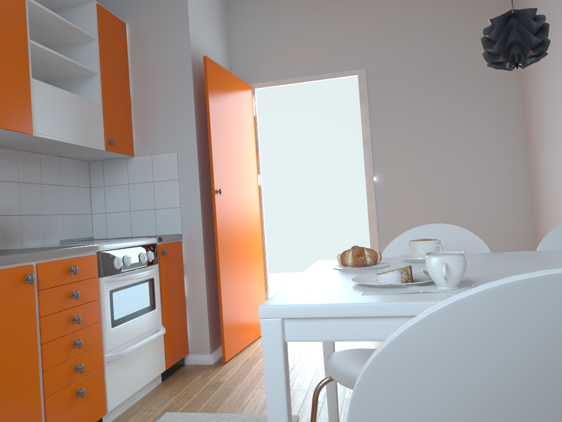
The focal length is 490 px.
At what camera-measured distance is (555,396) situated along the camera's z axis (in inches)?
18.9

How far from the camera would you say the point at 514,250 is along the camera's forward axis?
362 cm

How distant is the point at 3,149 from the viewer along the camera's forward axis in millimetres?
2658

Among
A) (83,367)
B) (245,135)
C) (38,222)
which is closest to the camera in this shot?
(83,367)

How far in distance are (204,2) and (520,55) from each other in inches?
110

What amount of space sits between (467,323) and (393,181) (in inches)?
136

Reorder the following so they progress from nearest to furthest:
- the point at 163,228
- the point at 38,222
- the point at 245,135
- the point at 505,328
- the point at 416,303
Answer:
the point at 505,328 < the point at 416,303 < the point at 38,222 < the point at 163,228 < the point at 245,135

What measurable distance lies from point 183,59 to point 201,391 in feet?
6.87

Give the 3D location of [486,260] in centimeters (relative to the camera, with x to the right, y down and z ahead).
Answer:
(62, 16, 137)

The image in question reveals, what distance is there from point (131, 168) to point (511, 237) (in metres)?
2.80

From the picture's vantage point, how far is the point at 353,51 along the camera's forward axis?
390cm

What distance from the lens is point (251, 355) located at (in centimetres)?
332

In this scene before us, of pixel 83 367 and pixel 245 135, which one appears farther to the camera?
pixel 245 135

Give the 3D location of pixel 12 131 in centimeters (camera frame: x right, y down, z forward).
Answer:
(-118, -34, 225)

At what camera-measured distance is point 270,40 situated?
407 centimetres

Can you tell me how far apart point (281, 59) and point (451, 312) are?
3.81 meters

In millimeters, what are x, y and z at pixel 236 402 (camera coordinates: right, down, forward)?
(-154, 1008, 2493)

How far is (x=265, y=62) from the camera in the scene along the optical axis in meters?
4.07

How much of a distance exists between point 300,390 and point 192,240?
1201 mm

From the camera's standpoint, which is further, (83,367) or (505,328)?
(83,367)

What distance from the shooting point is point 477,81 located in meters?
3.68

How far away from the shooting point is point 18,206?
108 inches

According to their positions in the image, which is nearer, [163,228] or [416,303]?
[416,303]
